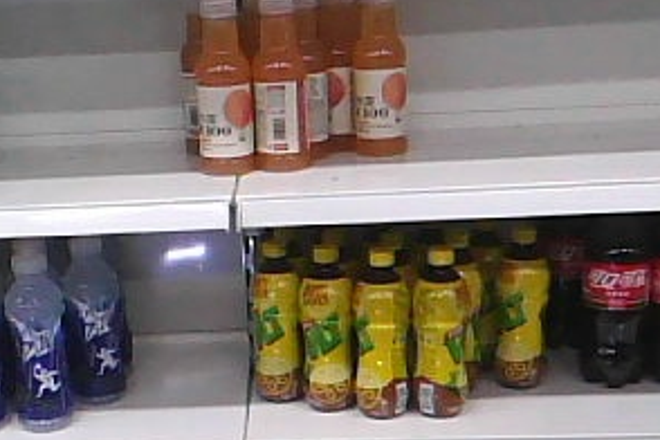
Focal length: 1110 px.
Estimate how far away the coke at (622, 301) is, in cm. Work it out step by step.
Real span ~ 7.5 cm
Opposite edges: (582, 298), (647, 304)
Span in the image = sqrt((647 - 582)**2 + (304 - 298)**2) = 65 px
Distance from the camera = focal length * real span / span in the image = 1110 * 7.5 / 65 = 128.1 cm
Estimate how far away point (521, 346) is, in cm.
136.9
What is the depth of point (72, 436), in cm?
134.5
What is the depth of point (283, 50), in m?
1.255
